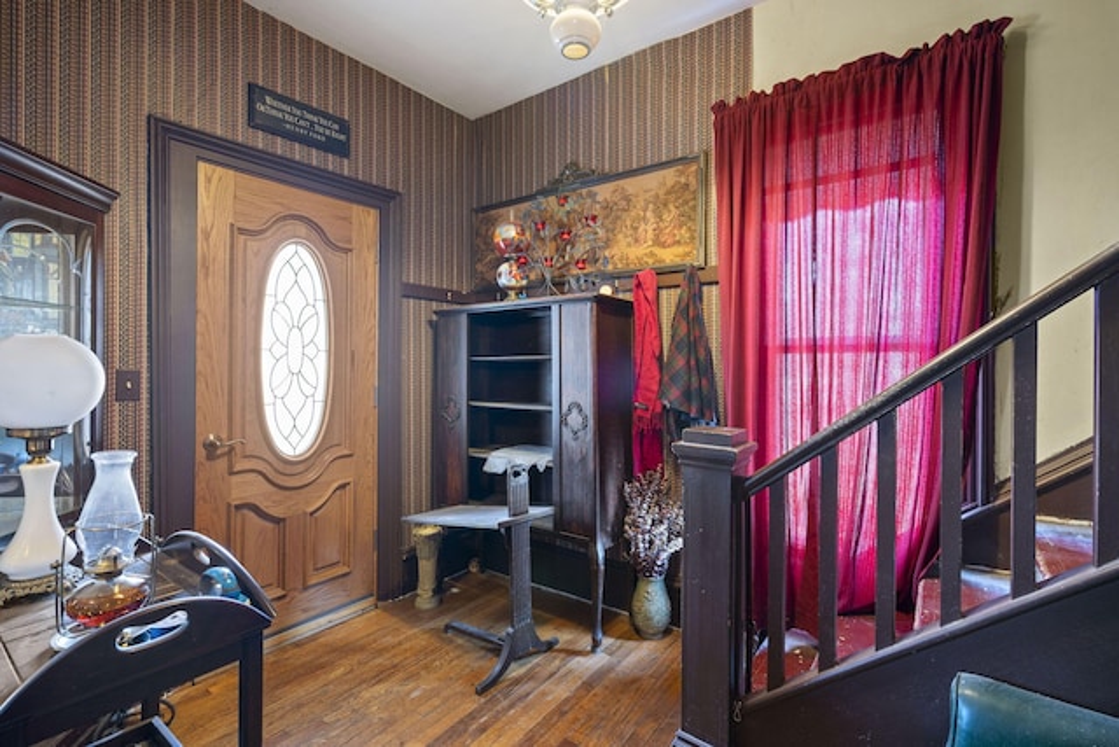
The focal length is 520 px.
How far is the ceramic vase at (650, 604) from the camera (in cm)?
258.4
